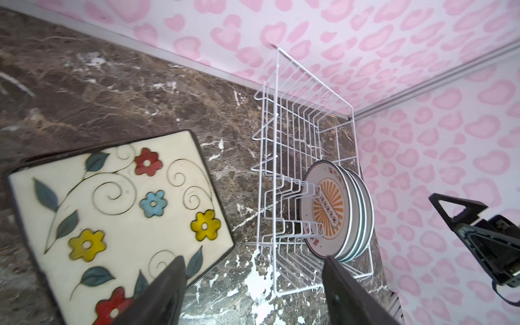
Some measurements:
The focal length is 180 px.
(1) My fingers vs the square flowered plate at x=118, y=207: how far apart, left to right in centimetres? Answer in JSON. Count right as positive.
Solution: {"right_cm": -18.0}
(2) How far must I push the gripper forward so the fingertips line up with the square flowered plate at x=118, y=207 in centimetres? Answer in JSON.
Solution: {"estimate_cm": 12.8}
